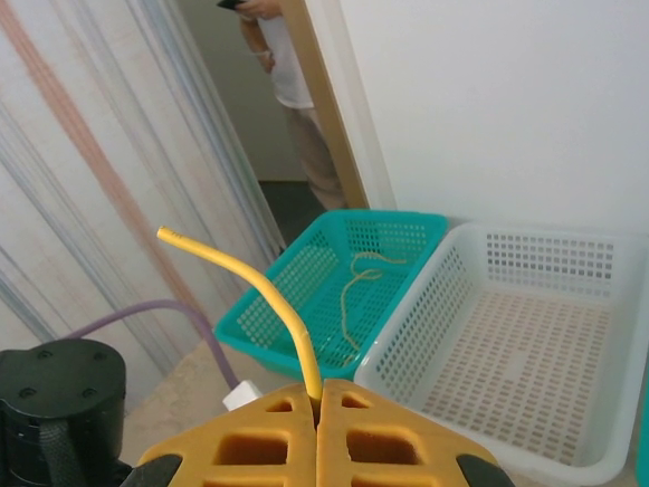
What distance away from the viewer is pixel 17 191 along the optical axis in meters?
0.640

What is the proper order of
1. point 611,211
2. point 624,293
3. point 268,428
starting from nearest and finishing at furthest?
point 268,428 → point 624,293 → point 611,211

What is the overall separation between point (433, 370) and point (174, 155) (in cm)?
60.2

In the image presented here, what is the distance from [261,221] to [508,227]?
54.6cm

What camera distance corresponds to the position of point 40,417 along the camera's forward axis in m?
0.197

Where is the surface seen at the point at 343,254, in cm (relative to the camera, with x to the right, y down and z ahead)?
(3.7, 2.1, 87.9)

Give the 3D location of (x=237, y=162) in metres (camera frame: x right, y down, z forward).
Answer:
(-0.184, -0.171, 0.927)

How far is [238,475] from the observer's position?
0.060 metres

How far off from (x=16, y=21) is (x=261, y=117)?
244.4 cm

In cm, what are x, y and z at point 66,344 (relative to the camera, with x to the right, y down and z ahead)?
(-14.4, 5.6, 24.1)

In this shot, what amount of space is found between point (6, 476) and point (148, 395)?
585 mm

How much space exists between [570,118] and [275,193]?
2.806m

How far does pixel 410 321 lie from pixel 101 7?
0.691 meters

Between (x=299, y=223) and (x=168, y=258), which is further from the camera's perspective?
(x=299, y=223)

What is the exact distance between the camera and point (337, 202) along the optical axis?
7.407 feet

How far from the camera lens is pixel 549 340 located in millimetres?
587

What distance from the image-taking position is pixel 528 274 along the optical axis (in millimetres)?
657

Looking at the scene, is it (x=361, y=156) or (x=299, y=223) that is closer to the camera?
(x=361, y=156)

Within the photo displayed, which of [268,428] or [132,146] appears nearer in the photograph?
[268,428]

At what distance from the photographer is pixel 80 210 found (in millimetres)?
713

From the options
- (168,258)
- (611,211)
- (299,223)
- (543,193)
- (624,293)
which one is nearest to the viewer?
(624,293)

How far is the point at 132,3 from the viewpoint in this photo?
742mm

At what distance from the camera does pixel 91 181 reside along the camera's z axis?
722mm
